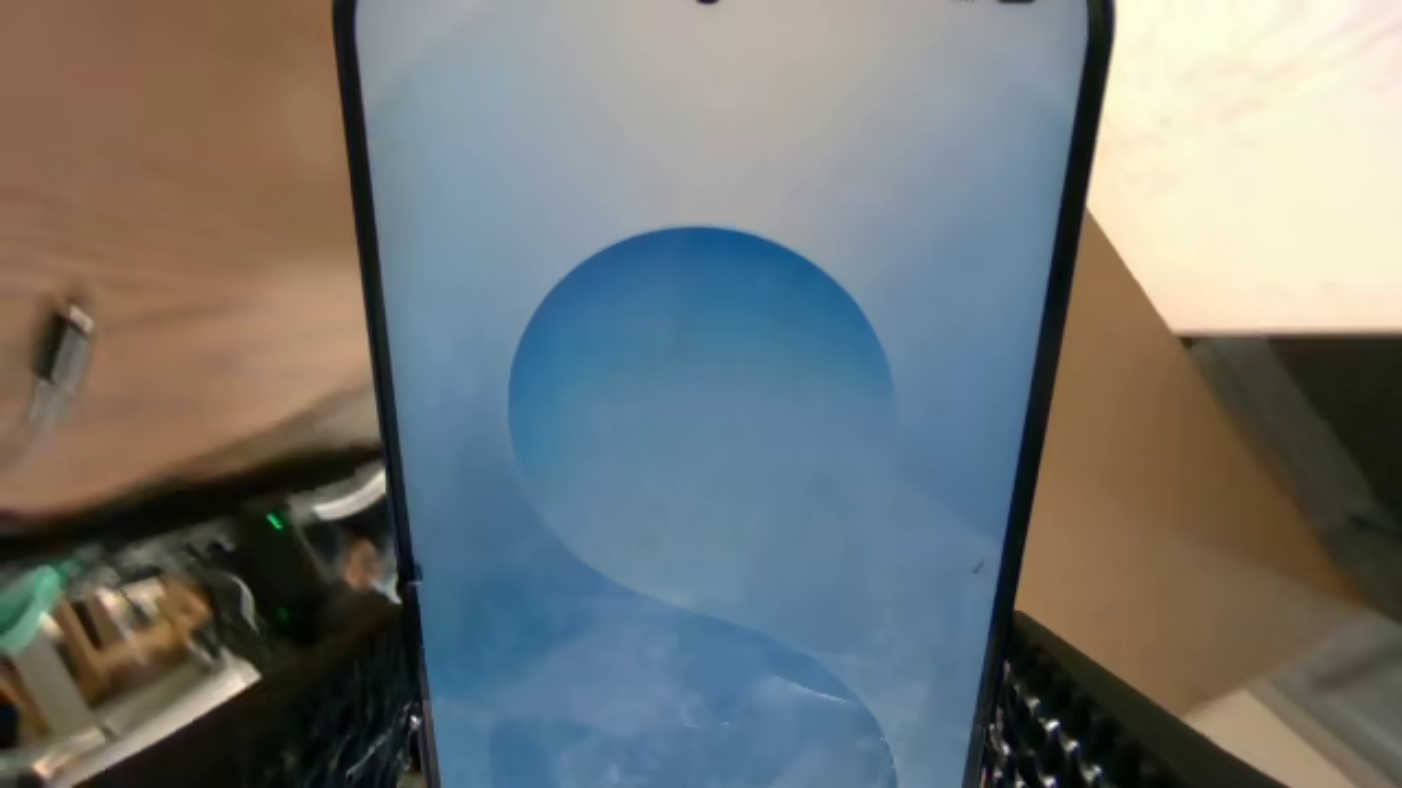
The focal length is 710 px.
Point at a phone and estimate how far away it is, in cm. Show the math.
Position in the image: (717, 206)
Edge pixels: (380, 394), (1048, 394)
Apparent span = 1048 - 380 = 668 px
Physical span ≈ 7.6 cm
Depth = focal length · physical span / apparent span = 710 · 7.6 / 668 = 8.1 cm
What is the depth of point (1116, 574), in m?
0.88
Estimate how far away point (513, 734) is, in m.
0.10
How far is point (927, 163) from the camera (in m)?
0.07
